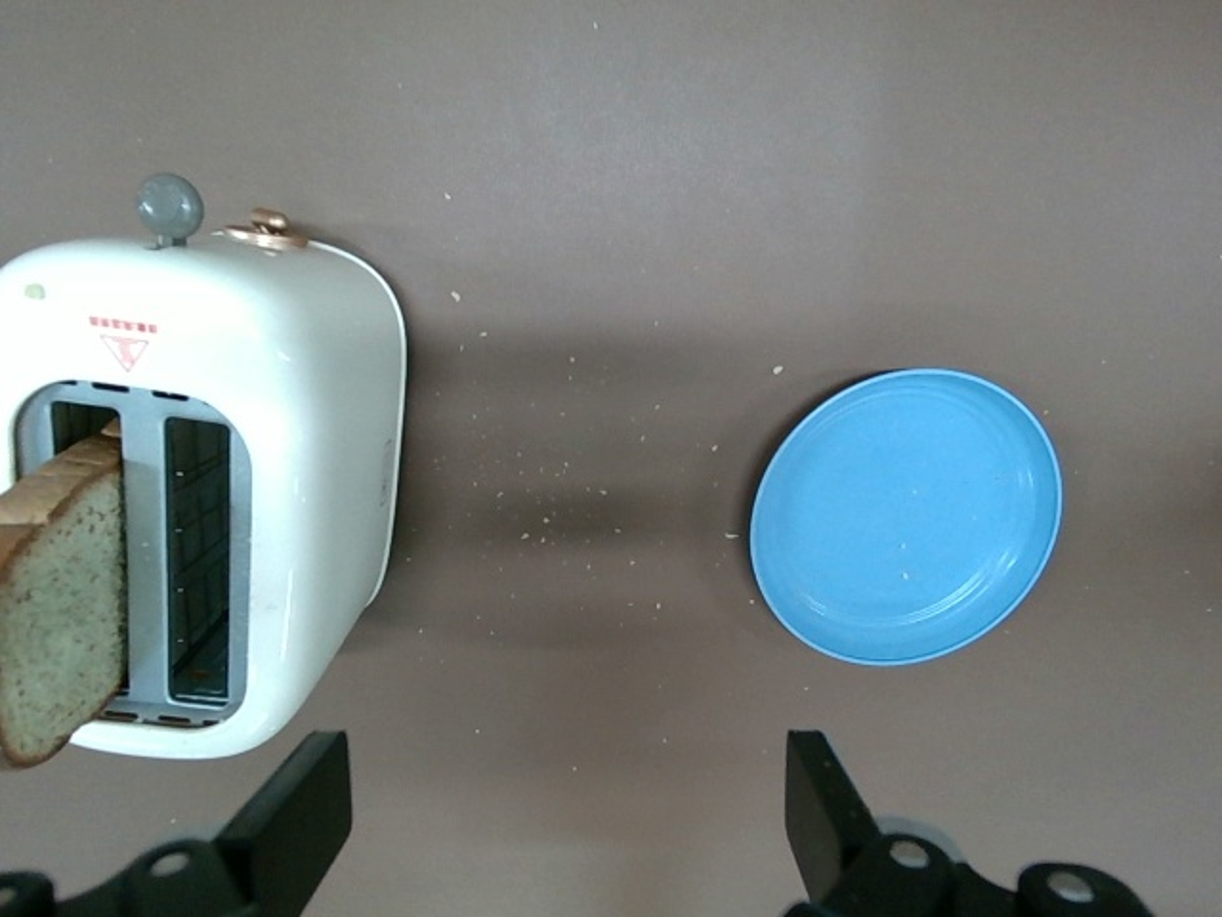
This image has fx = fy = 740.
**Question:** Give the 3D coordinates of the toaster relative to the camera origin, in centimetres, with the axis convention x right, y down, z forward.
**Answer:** (-14.0, -4.4, 27.5)

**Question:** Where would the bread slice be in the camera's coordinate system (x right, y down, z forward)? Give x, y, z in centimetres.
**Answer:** (-19.8, 1.7, 26.1)

